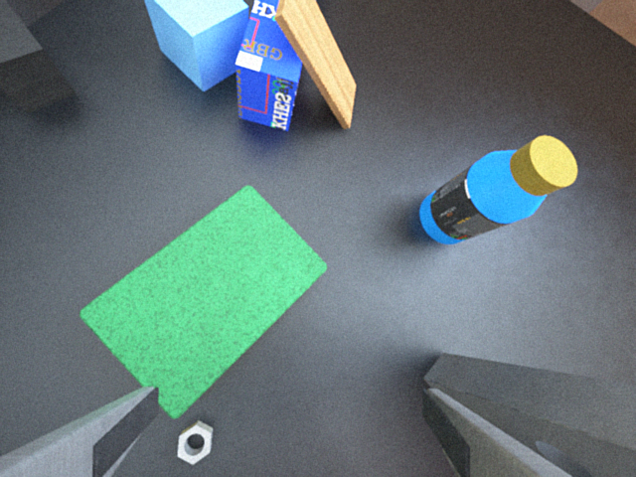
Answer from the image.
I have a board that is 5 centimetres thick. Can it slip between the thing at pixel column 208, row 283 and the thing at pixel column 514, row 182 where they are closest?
yes
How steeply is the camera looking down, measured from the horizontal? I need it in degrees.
70
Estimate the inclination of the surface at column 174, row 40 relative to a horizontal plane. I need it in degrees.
90
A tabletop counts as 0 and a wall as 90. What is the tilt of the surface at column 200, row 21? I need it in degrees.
0
